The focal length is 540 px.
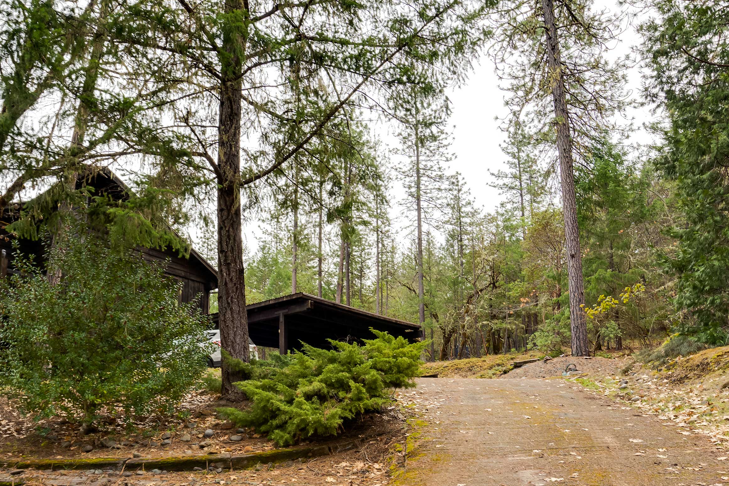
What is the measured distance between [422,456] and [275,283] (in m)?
38.1

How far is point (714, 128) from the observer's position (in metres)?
11.0

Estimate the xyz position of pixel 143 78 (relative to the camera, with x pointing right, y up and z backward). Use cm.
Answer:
(-339, 247, -814)

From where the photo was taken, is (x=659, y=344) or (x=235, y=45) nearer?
(x=235, y=45)

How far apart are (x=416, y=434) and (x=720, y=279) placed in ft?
23.4

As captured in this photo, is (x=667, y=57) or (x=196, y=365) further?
(x=667, y=57)

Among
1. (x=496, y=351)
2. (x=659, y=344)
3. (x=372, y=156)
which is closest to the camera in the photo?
(x=372, y=156)

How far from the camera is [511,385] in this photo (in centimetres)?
1091

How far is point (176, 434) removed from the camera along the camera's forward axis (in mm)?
7329

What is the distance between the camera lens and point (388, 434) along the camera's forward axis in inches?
284

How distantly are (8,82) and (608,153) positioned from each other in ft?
55.5

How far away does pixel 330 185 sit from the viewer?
9495 millimetres

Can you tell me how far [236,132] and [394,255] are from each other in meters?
35.6

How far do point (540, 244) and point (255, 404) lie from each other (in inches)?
920

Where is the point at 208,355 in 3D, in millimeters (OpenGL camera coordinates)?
(-2356, -1687, -7725)

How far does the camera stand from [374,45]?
8060mm

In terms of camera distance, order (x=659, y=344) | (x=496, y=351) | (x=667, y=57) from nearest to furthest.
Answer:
(x=667, y=57) < (x=659, y=344) < (x=496, y=351)

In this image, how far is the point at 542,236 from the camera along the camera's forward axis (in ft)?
91.0

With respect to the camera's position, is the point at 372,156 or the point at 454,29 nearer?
the point at 454,29

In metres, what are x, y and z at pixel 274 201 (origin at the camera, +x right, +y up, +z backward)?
(-1.63, 0.70, -9.55)

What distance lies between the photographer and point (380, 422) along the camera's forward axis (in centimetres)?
760

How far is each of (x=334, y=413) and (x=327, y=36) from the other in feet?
17.4

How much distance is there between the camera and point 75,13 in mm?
7868
